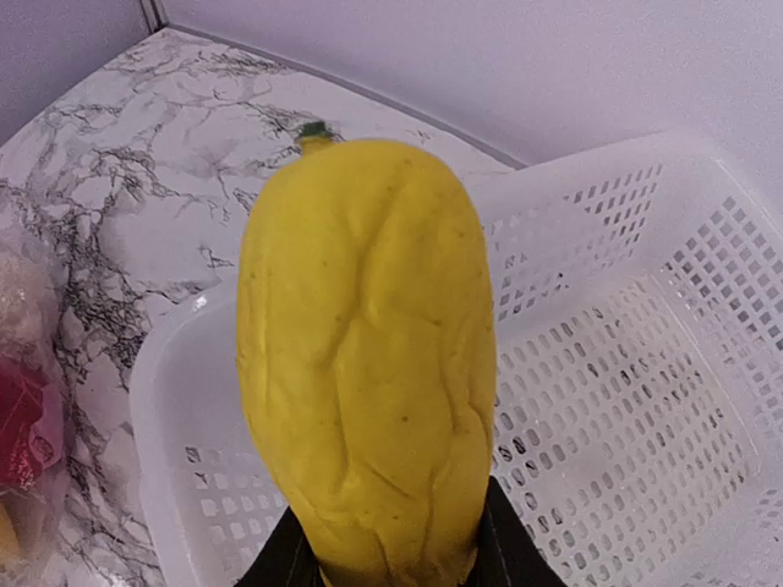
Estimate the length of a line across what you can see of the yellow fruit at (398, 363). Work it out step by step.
Real size ~ 4.1 cm
Edge pixels: (237, 363), (494, 363)
Size in the image = 494 - 237 = 257 px
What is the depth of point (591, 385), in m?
0.234
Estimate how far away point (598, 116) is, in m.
0.266
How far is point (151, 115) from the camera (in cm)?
38.0
